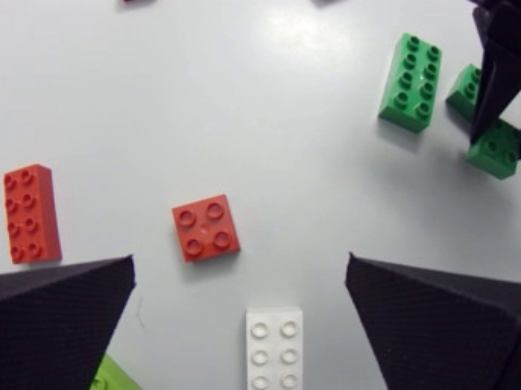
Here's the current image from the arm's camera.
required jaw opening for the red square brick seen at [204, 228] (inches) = 1.2
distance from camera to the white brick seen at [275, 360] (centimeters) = 17.0
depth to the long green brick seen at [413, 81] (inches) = 7.8
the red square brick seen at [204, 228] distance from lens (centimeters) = 18.6
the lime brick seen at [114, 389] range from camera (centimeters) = 16.9
